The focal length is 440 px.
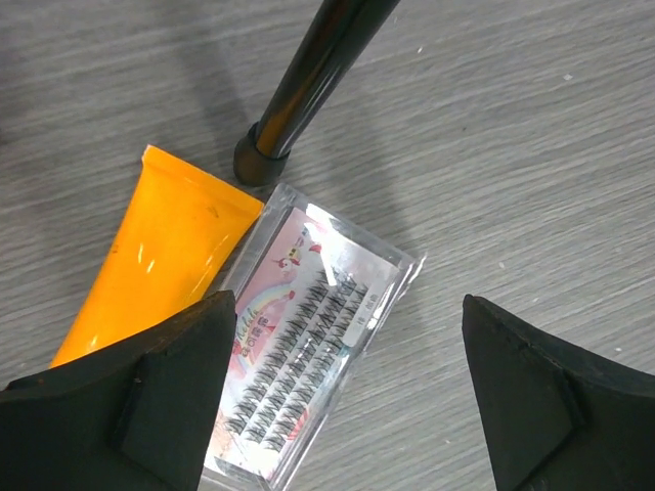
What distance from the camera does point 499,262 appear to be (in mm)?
194

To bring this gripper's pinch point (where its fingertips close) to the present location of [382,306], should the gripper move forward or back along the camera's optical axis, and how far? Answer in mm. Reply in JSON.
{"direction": "forward", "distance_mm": 40}

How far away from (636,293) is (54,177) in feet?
0.847

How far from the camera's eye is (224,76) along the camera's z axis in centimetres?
17.1

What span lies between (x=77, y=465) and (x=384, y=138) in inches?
5.93

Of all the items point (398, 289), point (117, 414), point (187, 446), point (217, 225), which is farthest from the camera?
point (398, 289)

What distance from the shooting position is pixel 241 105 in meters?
0.173

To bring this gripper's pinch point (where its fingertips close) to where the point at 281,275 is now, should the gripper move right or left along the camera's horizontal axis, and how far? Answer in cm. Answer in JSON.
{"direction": "left", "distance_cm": 2.5}

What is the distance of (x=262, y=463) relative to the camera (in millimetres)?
190

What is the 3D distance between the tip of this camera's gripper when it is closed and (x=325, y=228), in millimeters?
42

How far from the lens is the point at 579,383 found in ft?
0.227

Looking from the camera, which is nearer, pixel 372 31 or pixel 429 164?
pixel 372 31

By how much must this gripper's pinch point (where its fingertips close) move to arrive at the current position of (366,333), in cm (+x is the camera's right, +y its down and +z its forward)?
(1.0, 1.9, 4.1)

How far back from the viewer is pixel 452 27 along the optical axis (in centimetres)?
18.0

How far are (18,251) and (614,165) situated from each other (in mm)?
252

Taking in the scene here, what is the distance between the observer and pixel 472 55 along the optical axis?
0.182 metres

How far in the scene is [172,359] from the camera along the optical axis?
99 millimetres

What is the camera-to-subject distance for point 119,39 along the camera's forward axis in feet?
0.543

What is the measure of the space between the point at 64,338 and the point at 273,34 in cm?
14.2

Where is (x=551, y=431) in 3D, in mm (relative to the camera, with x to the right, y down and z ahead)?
(41, 34, 79)

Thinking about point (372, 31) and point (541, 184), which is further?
point (541, 184)

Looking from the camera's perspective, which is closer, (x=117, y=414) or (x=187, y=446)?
(x=117, y=414)

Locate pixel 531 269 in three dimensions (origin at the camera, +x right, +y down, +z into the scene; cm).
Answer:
(9.4, 1.1, 19.7)

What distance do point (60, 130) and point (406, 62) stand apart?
0.134 metres

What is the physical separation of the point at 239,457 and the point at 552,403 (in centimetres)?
14.8

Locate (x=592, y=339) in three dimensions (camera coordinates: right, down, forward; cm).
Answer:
(12.8, 4.5, 20.5)

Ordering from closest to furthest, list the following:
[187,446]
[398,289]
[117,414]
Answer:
[117,414] < [187,446] < [398,289]
